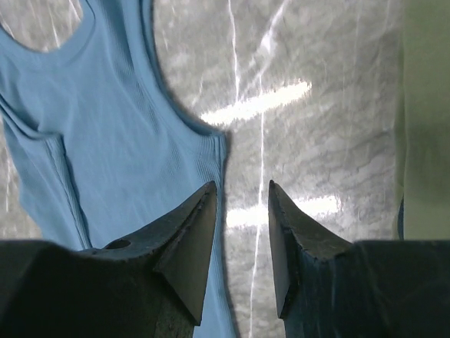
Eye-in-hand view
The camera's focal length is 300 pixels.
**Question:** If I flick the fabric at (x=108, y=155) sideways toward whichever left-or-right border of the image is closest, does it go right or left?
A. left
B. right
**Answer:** A.

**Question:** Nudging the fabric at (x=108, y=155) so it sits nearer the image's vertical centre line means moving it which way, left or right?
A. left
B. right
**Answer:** B.

